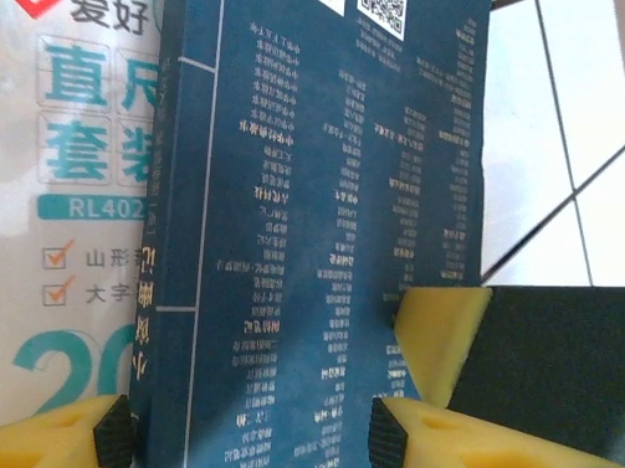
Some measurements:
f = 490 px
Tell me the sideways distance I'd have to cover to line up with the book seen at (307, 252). Roughly 1.5 cm to the right for the book seen at (307, 252).
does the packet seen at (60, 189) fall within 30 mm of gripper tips nope
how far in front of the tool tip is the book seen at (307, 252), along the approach 4.0 cm.
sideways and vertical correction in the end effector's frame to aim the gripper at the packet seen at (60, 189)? Aligning the claw with the packet seen at (60, 189) in the tool frame takes 4.0 cm to the left and 3.7 cm up.
